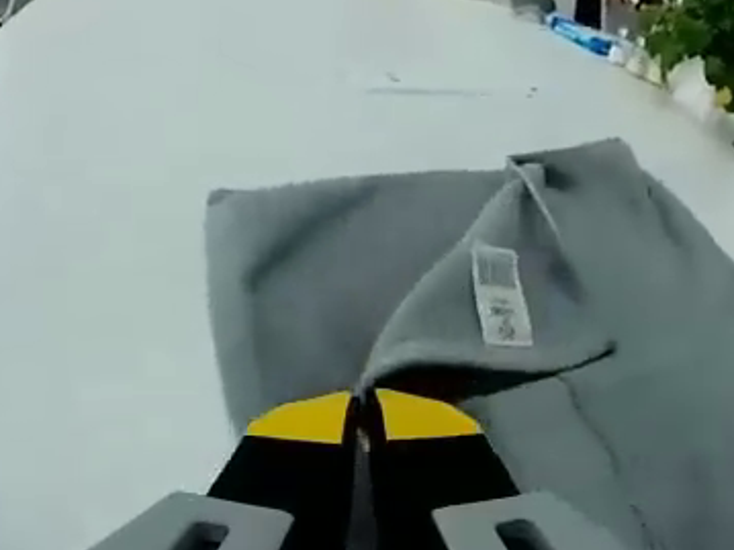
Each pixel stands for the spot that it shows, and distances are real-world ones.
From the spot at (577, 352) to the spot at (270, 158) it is 217mm.
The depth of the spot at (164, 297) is 185mm.
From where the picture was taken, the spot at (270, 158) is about 273mm away.
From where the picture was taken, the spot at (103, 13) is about 438mm away.
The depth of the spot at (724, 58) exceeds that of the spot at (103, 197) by 303mm.
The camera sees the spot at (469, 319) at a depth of 165mm.
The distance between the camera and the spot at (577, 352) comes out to 166mm.
